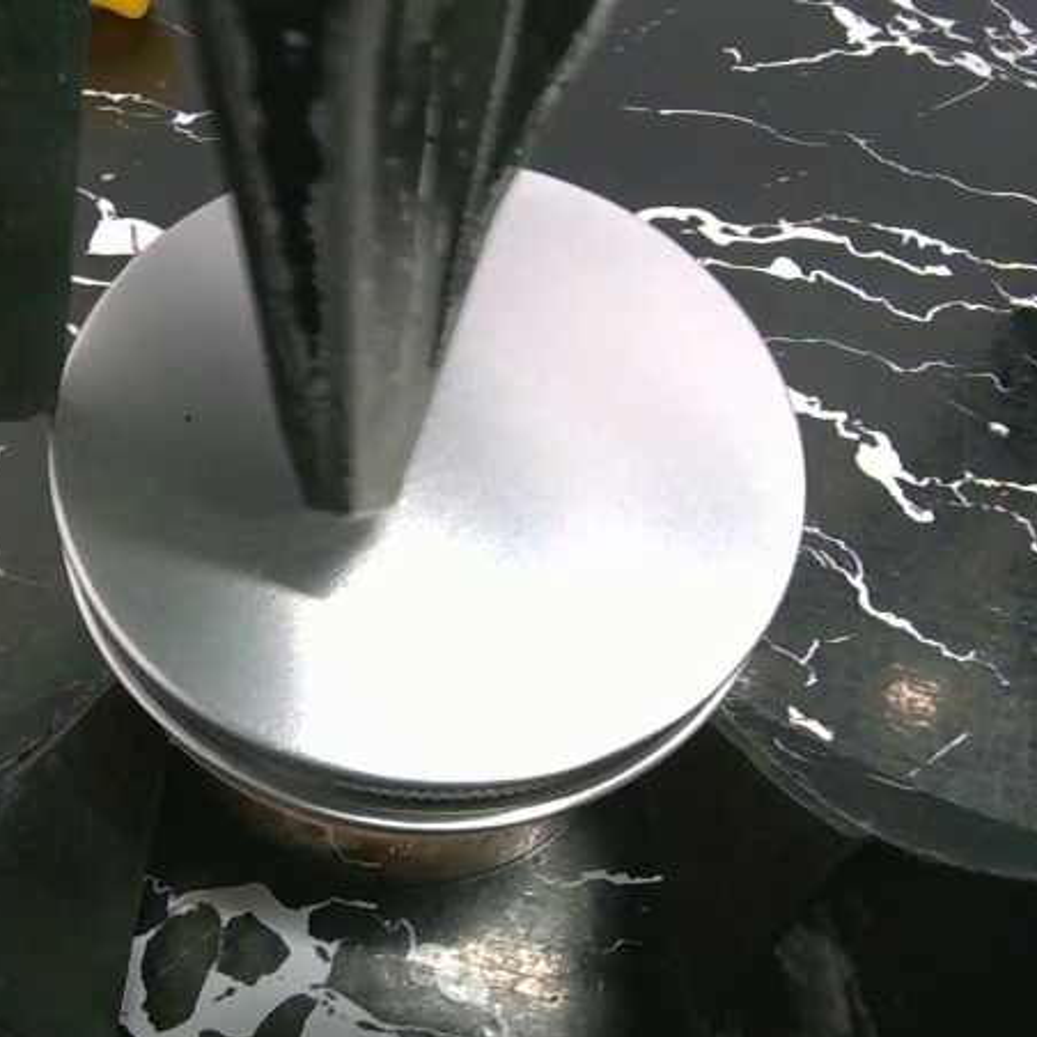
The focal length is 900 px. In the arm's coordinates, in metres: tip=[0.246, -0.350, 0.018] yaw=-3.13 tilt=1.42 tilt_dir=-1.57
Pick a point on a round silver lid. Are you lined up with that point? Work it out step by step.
Round silver lid: pixel (577, 567)
Spot straight below the gripper: (414, 674)
Offset right in the picture ≈ 0.016 m
Offset up in the picture ≈ -0.014 m (measured in the arm's xy plane; from this camera angle, the point appears above the landing spot)
Picture right, in the arm's axes = (cos(yaw), sin(yaw)) = (cos(-3.13), sin(-3.13)) = (-1.000, -0.012)
Picture up, in the arm's axes = (-sin(yaw), cos(yaw)) = (0.012, -1.000)
Move = offset right · picture right + offset up · picture up = 0.016 · (-1.000, -0.012) + (-0.014) · (0.012, -1.000) = (-0.016, 0.014) m
Target = tip + move = (0.246, -0.350) + (-0.016, 0.014) = (0.230, -0.336) m
Distance to move = √((-0.016)² + 0.014²) = 0.021 m
Lined up (within 0.02 m)? 0.021 ≥ 0.02, so no
